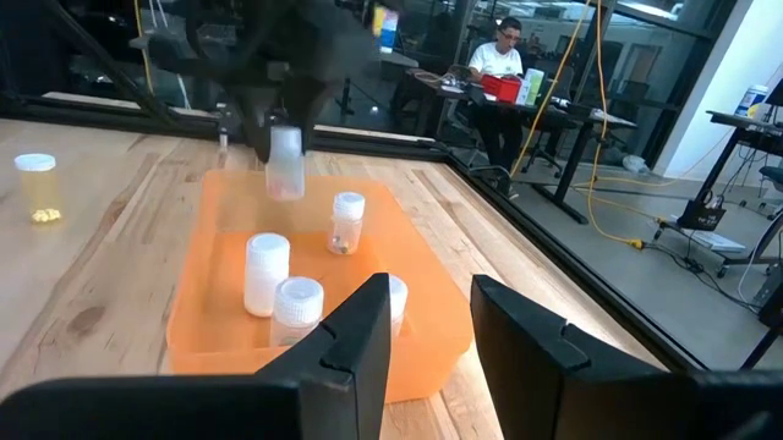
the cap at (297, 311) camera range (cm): 25
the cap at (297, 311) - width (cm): 3
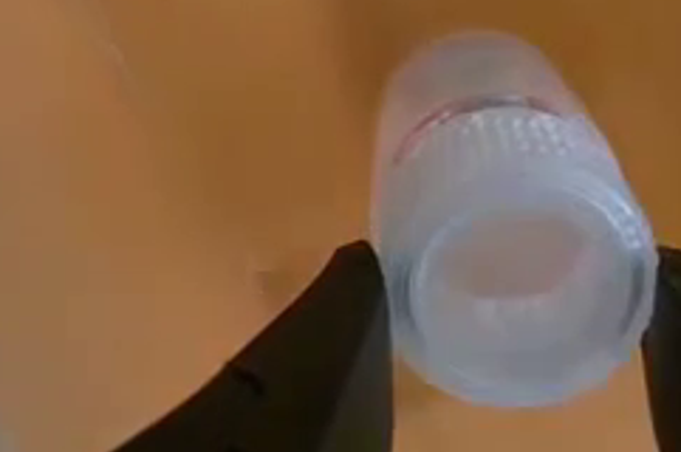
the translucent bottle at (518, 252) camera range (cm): 10
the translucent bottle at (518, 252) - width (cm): 3
